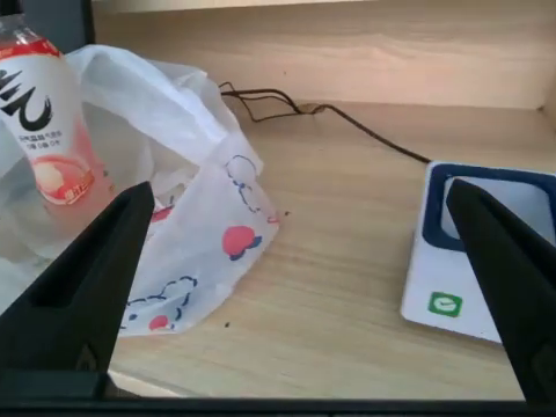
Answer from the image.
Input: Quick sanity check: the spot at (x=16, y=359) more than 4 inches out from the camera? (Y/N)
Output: N.
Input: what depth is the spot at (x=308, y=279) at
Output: Its depth is about 0.296 meters.
